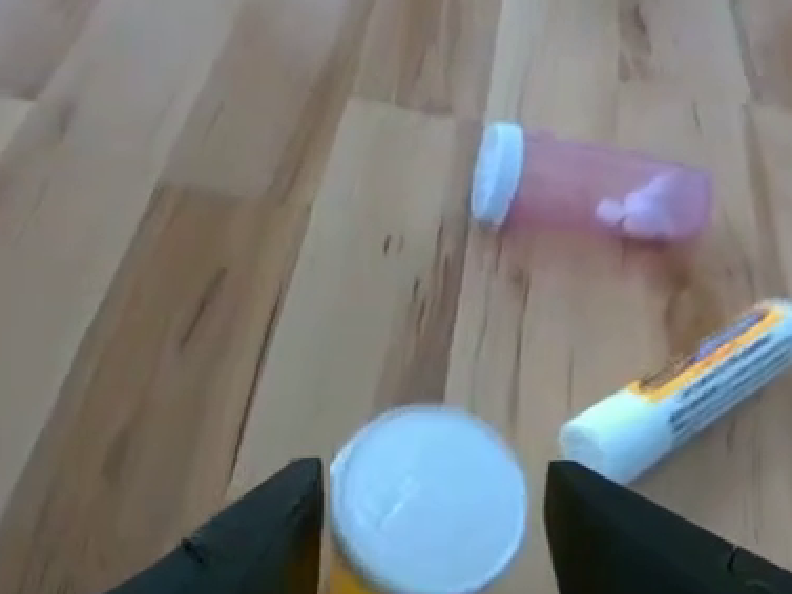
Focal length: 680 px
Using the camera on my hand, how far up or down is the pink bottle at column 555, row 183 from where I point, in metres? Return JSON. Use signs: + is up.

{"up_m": 0.041}

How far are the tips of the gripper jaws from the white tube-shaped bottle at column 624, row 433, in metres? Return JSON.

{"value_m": 0.059}

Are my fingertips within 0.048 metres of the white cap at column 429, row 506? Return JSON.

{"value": true}

